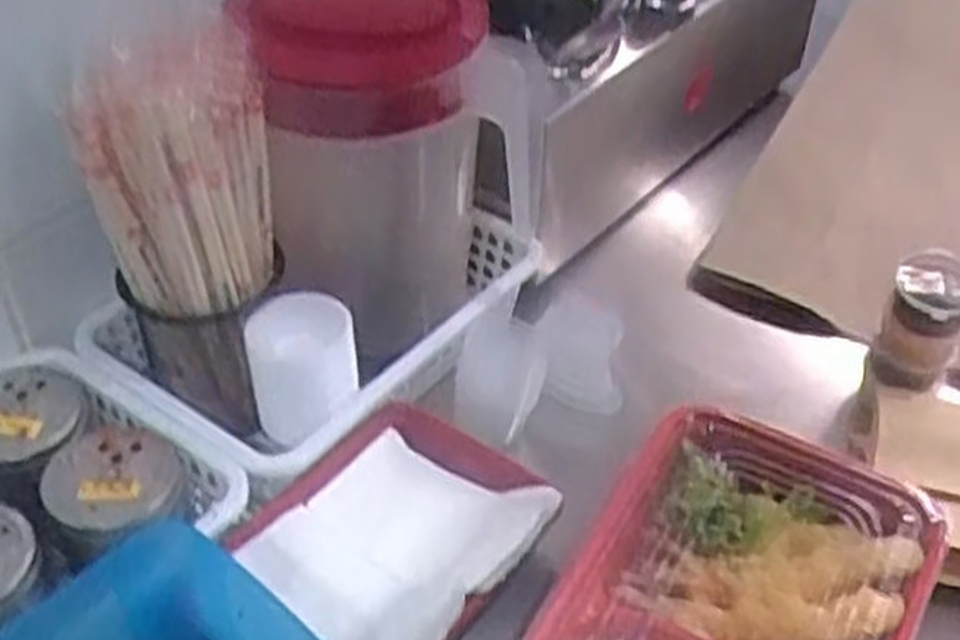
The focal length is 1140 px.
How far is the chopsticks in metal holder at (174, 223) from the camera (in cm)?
59.7
